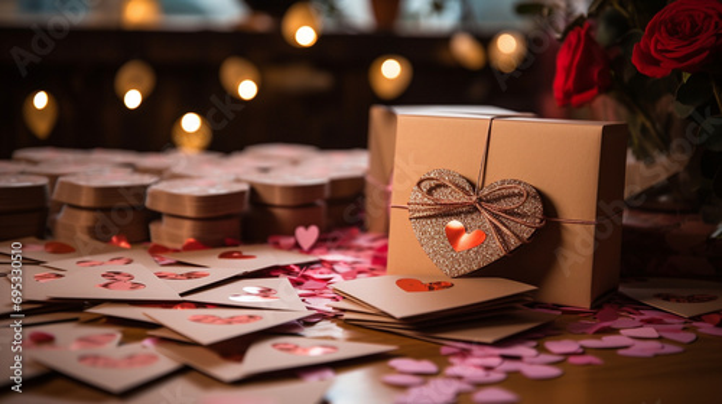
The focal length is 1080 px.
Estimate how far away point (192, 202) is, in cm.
74.1
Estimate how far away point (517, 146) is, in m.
0.66
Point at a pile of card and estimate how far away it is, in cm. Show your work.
Position in the image: (439, 308)
Endpoints: (329, 305), (552, 316)
Size in pixels = √((552 - 329)² + (316 - 305)²) = 223 px
True size ≈ 12.7 cm
Depth = focal length × true size / size in pixels = 1080 × 12.7 / 223 = 61.5 cm
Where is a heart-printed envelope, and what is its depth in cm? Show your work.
Position in the image: (111, 365)
Endpoints: (36, 358), (179, 367)
Size in pixels = √((179 - 36)² + (367 - 358)²) = 143 px
True size ≈ 7.2 cm
Depth = focal length × true size / size in pixels = 1080 × 7.2 / 143 = 54.4 cm
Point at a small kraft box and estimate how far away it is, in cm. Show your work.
Position in the image: (510, 202)
Endpoints: (392, 182), (620, 220)
Size in pixels = √((620 - 392)² + (220 - 182)²) = 231 px
True size ≈ 14.1 cm
Depth = focal length × true size / size in pixels = 1080 × 14.1 / 231 = 65.9 cm
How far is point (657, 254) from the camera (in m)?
0.73
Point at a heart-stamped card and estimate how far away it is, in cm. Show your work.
Position in the image: (428, 293)
Endpoints: (334, 289), (535, 289)
Size in pixels = 535 - 334 = 201 px
True size ≈ 11.7 cm
Depth = focal length × true size / size in pixels = 1080 × 11.7 / 201 = 62.9 cm
